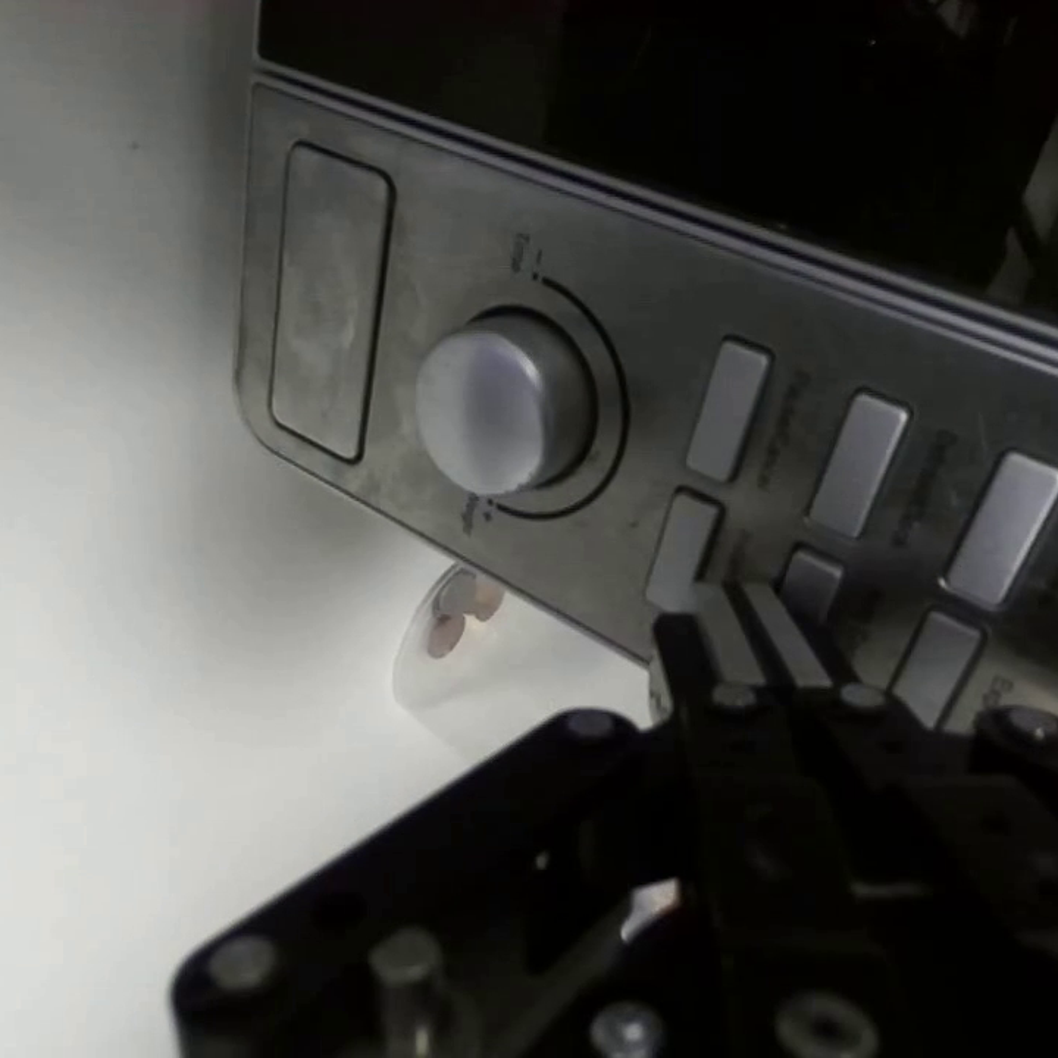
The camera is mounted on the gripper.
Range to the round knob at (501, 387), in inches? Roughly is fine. 7
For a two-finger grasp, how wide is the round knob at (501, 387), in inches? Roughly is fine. 1
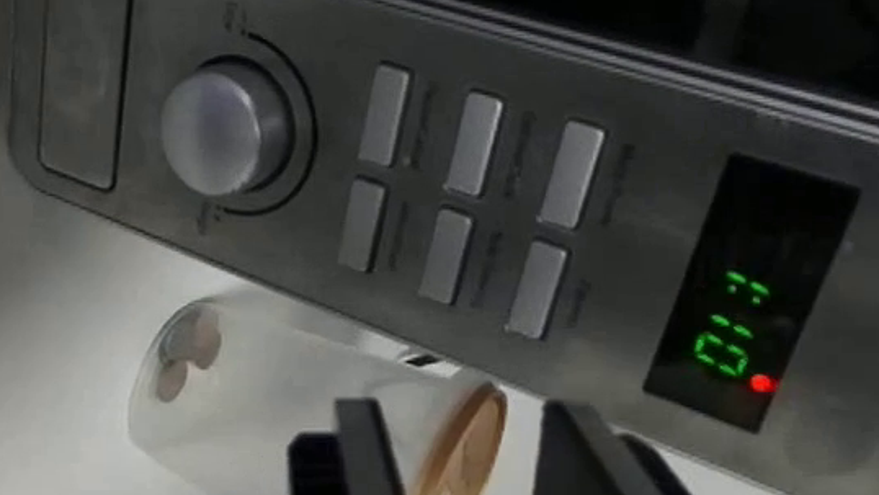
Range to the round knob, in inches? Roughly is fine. 10
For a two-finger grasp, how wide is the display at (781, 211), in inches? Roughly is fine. 1
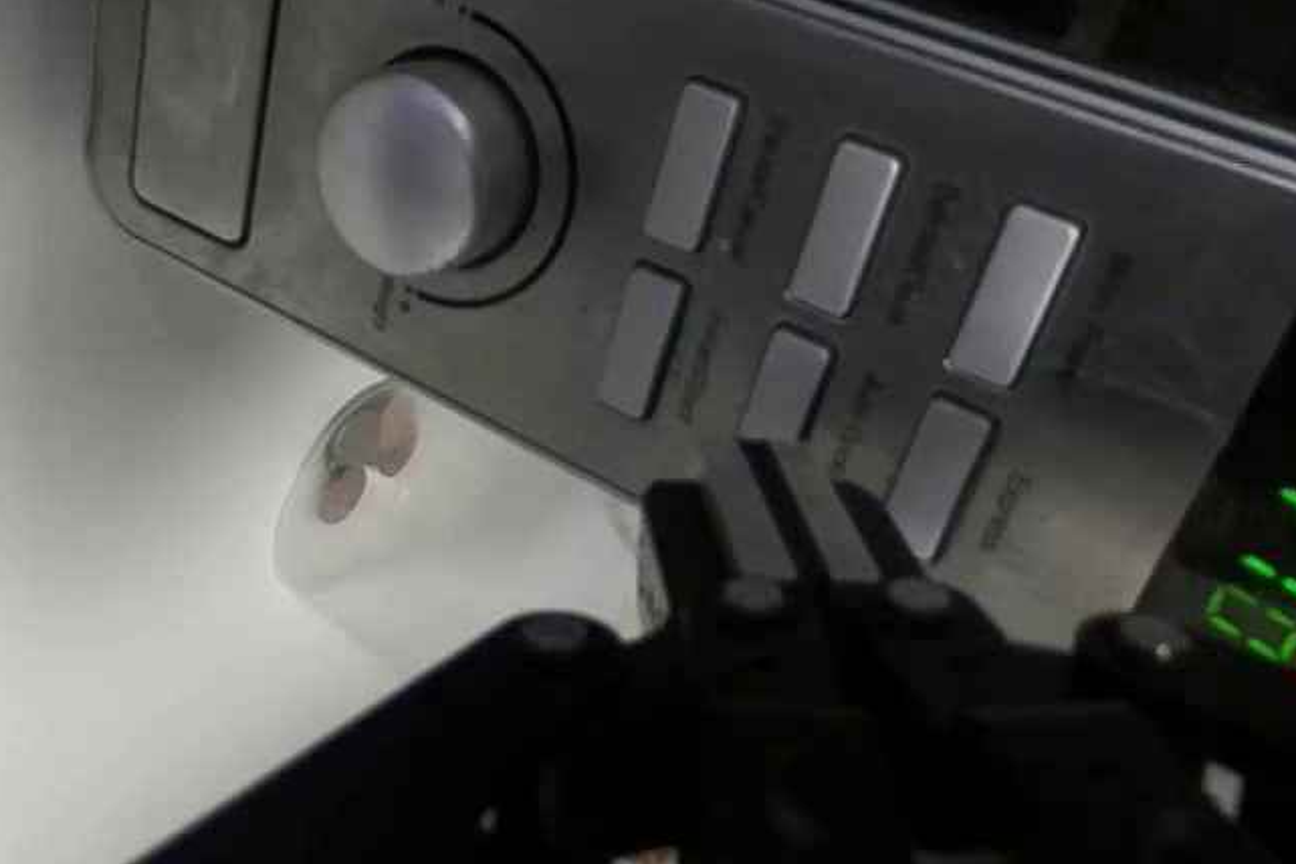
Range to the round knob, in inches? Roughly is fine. 8
